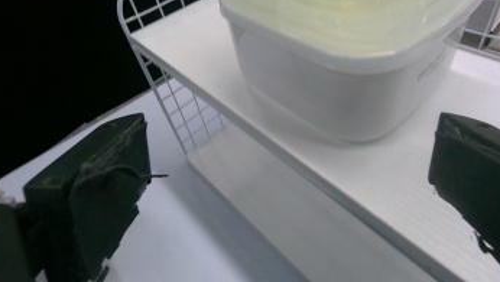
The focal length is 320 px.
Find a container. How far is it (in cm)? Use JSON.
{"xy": [348, 64], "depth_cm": 13.0}
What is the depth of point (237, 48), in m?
0.197
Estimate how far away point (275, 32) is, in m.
0.153
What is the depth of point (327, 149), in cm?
17.4
